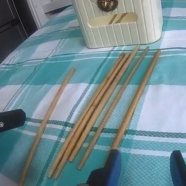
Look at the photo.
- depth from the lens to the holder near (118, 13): 12 in
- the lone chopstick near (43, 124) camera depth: 9 in
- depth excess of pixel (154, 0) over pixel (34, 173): 3 in
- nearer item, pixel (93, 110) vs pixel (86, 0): pixel (93, 110)
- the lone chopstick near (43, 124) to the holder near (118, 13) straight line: 9 in
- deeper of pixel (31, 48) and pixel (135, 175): pixel (31, 48)
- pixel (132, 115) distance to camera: 8 in
